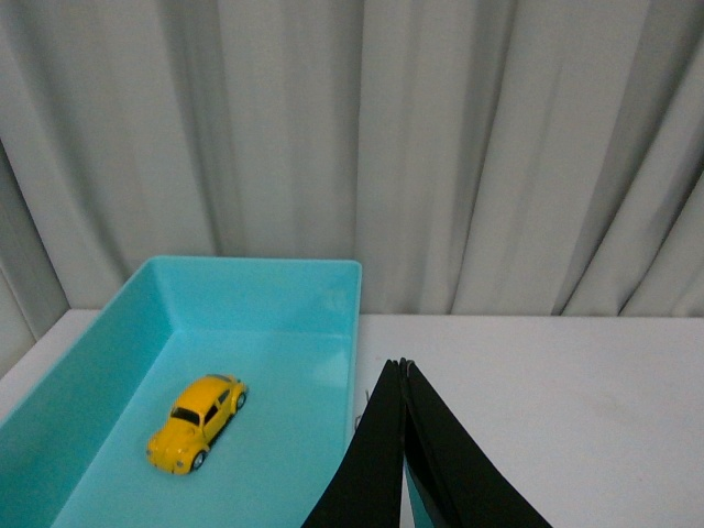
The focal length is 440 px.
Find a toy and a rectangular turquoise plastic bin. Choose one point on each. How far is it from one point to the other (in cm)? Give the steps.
Toy: at (213, 398), depth ≈ 39.8 cm
Rectangular turquoise plastic bin: at (72, 470), depth ≈ 36.3 cm
Difference in the image plane ≈ 11.9 cm
Depth difference = 39.8 − 36.3 = 3.5 cm
Distance = √(difference in the image plane² + depth difference²) = √(11.9² + 3.5²) = 12.4 cm
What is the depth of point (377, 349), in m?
0.517
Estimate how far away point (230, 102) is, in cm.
42.2
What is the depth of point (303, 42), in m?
0.391
